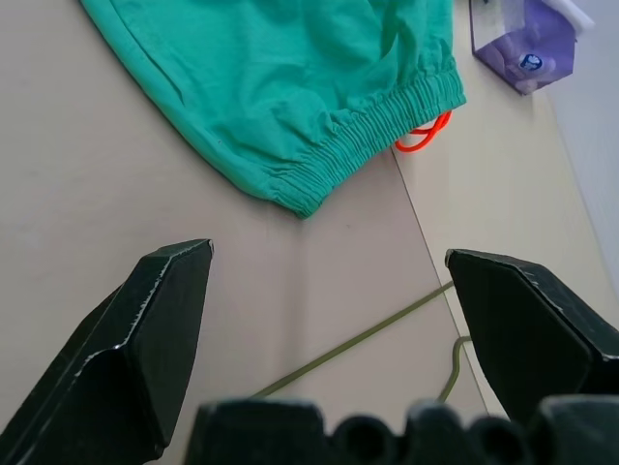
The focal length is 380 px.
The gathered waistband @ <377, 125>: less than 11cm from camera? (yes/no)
No
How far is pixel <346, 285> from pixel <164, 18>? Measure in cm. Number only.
17.3
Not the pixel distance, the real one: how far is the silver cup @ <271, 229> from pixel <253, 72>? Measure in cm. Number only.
No silver cup in this image
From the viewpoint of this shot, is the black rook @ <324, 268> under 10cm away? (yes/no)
No black rook visible
